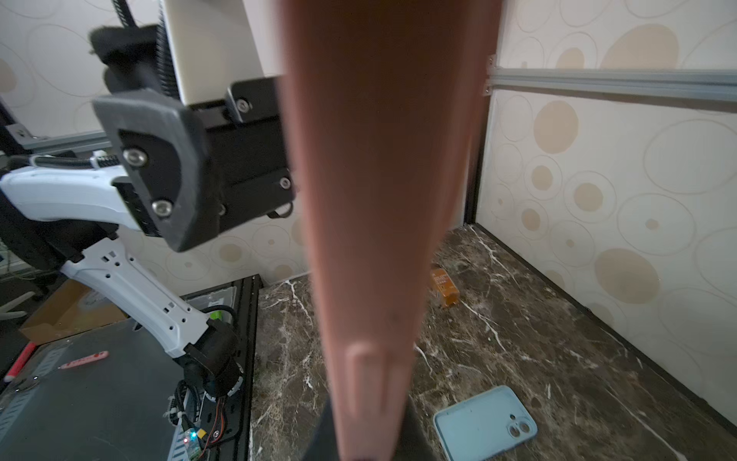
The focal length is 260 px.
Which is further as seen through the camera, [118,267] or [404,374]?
[118,267]

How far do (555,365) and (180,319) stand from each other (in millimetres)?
662

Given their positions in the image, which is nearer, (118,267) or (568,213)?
(118,267)

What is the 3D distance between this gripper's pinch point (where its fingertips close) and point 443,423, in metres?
0.43

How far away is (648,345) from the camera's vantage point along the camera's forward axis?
49.4 cm

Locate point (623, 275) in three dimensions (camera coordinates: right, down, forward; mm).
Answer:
(508, 89, 513)

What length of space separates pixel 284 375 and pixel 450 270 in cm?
46.9

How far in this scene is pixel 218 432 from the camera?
6.7 cm

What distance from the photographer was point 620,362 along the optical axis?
1.550ft

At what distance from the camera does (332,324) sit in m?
0.06

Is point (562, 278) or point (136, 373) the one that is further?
point (562, 278)

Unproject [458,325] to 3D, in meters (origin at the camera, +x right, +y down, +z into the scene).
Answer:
(0.200, 0.202, 0.572)

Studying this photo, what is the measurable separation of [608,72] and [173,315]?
31.89 inches

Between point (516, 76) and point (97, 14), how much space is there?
840 millimetres

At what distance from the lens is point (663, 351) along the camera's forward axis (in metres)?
0.47

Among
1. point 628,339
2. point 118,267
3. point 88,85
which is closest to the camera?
point 118,267

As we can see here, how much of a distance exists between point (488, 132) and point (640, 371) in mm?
605

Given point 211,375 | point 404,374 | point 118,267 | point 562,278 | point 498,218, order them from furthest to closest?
point 498,218 → point 562,278 → point 211,375 → point 118,267 → point 404,374

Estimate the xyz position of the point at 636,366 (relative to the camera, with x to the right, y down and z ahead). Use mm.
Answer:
(485, 235, 465)

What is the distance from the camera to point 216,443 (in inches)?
2.58

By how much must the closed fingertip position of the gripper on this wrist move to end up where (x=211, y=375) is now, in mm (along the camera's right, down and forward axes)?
(-262, 180, 336)

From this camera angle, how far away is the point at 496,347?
52.2 centimetres

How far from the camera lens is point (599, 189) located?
51.8cm

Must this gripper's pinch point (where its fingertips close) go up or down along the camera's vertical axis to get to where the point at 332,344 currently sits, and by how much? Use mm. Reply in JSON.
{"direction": "up", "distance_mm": 24}

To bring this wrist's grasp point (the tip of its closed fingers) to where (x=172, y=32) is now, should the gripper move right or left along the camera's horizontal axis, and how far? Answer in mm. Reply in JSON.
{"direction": "left", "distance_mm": 87}

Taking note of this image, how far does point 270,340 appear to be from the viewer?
591 mm

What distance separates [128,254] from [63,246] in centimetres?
7.0
